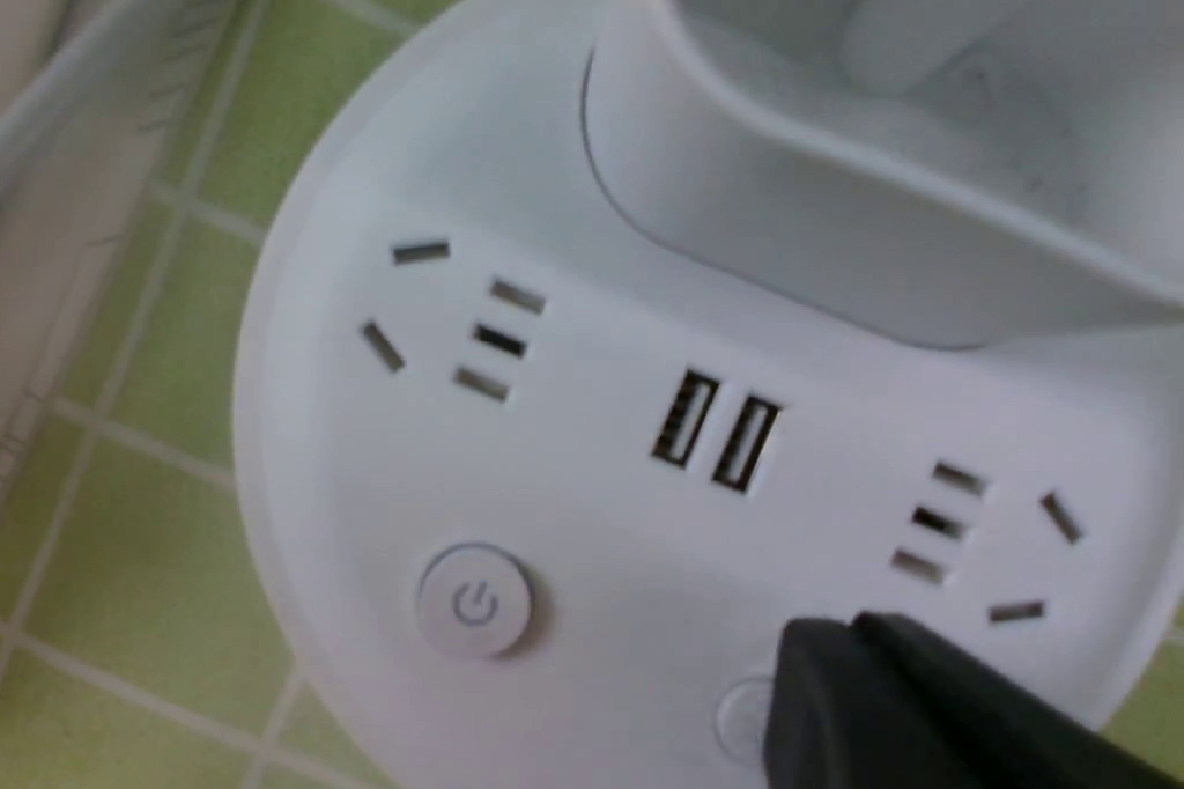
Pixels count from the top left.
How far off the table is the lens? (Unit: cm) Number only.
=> 17.2
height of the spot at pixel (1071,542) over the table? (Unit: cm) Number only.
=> 3.1
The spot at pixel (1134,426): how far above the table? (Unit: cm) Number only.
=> 3.1
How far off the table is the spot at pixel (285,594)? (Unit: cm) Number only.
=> 2.7
